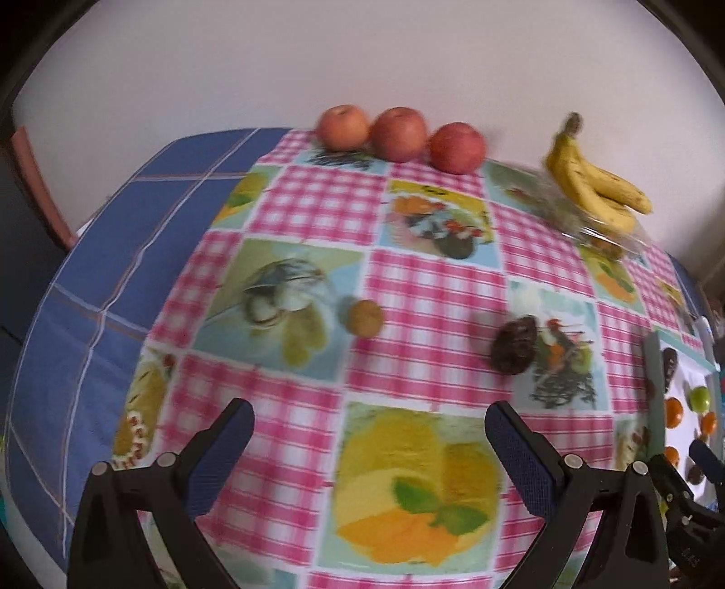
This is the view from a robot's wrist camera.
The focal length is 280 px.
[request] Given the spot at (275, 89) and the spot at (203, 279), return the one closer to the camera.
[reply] the spot at (203, 279)
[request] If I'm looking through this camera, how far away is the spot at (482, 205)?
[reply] approx. 28.2 centimeters
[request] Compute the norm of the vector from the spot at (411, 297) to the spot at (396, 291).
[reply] approx. 1.3 centimeters
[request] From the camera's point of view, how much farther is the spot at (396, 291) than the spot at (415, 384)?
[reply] approx. 3.5 centimeters
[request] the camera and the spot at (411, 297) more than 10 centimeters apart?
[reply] yes
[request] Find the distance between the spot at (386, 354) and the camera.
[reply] approx. 19.1 centimeters
